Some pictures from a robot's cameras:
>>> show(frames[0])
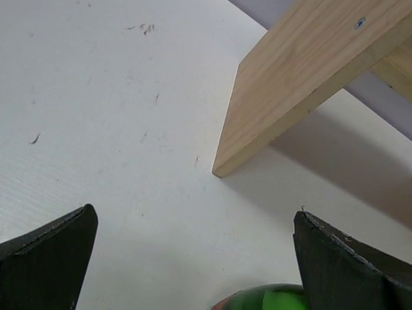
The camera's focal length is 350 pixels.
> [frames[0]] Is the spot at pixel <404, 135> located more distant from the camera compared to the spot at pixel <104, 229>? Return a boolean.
true
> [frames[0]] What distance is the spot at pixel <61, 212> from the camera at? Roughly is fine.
30 centimeters
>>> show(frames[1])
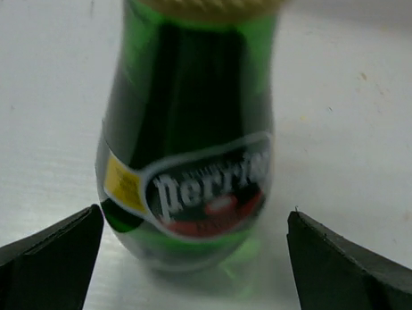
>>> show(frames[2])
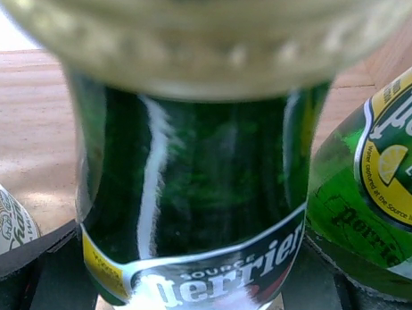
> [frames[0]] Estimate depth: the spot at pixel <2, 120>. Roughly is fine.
31 centimeters
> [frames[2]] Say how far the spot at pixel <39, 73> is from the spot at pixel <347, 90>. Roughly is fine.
22 centimeters
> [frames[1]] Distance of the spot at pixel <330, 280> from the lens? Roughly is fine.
10 centimeters
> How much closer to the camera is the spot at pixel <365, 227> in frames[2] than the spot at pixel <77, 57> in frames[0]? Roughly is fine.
28 centimeters
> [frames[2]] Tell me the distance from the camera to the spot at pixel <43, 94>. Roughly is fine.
24 centimeters
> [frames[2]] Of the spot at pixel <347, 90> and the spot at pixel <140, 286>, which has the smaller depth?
the spot at pixel <140, 286>
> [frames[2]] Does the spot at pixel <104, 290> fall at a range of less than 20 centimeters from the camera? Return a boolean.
true
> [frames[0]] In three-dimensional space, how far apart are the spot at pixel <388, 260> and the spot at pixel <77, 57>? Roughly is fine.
37 centimeters
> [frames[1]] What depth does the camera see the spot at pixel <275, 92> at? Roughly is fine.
25 centimeters
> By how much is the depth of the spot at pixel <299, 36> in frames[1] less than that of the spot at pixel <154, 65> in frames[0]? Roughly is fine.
16 centimeters
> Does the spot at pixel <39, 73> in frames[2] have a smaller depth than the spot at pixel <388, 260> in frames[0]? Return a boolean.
false
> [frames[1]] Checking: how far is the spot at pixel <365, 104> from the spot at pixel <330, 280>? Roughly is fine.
19 centimeters
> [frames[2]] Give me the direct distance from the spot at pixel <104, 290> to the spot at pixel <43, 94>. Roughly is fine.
21 centimeters
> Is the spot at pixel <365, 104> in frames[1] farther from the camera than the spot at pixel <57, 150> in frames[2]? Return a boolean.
true
